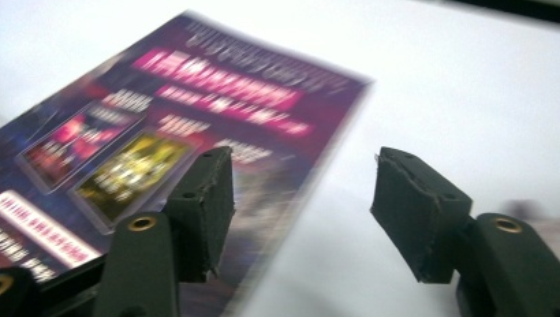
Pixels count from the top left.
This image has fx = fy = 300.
**Question:** I need to know if the surface at [480, 52] is closer than 100 mm to the camera.
A) No B) Yes
**Answer:** A

**Question:** Would you say the surface at [510, 118] sits under 100 mm away from the camera?
A) No B) Yes
**Answer:** A

**Question:** Give me the range from the camera to the surface at [357, 171].
A) 321 mm B) 185 mm
**Answer:** B

**Question:** Given the surface at [175, 134] and the surface at [346, 295], return the one farther from the camera.
A) the surface at [175, 134] B) the surface at [346, 295]
**Answer:** A

**Question:** Estimate how far from the lens the surface at [205, 194] is.
A) 52 mm B) 74 mm C) 106 mm
**Answer:** B

**Question:** If I'm looking through this camera, how far away is the surface at [359, 279]?
A) 74 mm B) 20 mm C) 145 mm D) 38 mm
**Answer:** C

